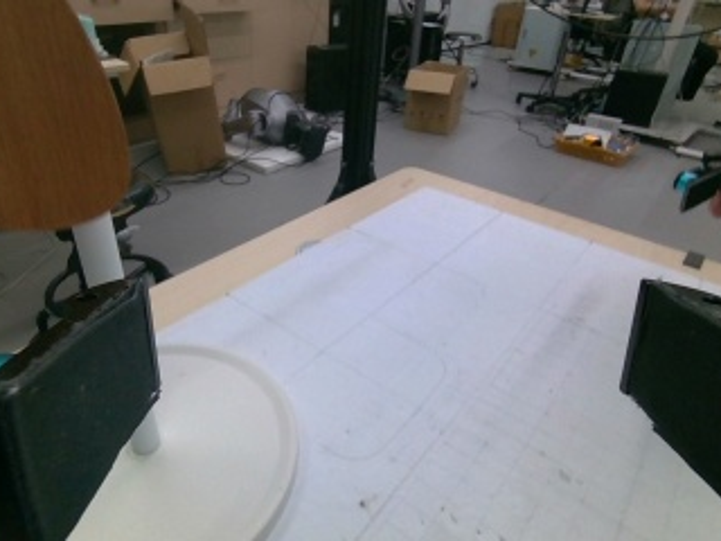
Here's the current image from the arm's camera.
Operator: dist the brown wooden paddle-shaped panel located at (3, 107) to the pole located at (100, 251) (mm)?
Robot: 91 mm
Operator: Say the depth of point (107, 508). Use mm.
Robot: 289 mm
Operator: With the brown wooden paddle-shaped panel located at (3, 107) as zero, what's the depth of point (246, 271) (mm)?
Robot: 378 mm
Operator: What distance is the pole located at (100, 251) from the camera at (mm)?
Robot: 242 mm
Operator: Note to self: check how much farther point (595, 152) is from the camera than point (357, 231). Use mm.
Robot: 2226 mm
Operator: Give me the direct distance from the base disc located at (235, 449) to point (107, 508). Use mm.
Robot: 84 mm
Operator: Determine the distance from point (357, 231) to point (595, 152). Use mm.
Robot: 2681 mm
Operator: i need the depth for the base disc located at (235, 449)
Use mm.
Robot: 333 mm
